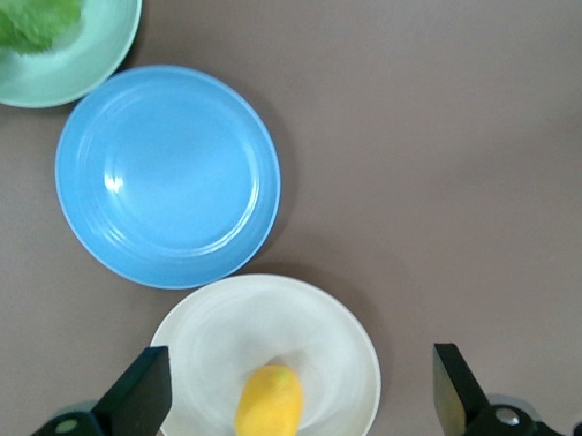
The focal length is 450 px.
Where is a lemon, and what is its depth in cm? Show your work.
Pixel: (271, 403)
Edge pixels: (239, 404), (299, 418)
Size in pixels = sqrt((299 - 239)^2 + (418 - 404)^2) = 62 px
Real size: about 5.6 cm
Depth = focal length * real size / size in pixels = 450 * 5.6 / 62 = 40.6 cm
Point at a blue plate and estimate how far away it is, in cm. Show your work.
Pixel: (168, 168)
Edge pixels: (57, 177), (279, 177)
Size in pixels = 279 - 57 = 222 px
Real size: about 19.5 cm
Depth = focal length * real size / size in pixels = 450 * 19.5 / 222 = 39.5 cm
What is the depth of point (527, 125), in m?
0.402
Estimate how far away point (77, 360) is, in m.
0.450
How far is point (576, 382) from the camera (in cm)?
45.1
